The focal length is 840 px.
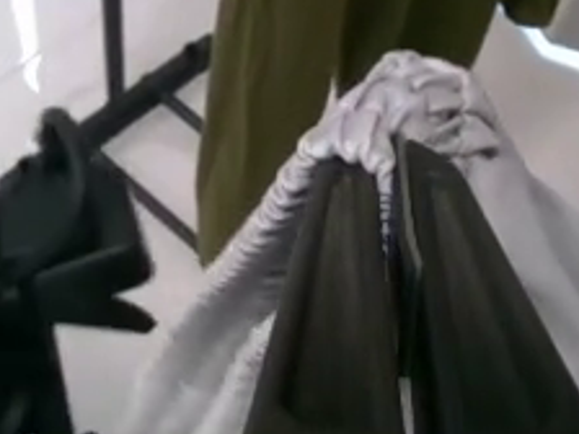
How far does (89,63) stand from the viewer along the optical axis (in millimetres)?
1254

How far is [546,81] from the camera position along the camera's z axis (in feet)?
4.518

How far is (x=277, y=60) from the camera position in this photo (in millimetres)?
515

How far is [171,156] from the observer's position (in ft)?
3.917

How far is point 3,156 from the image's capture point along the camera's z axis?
1152 millimetres

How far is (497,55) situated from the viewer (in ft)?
4.568
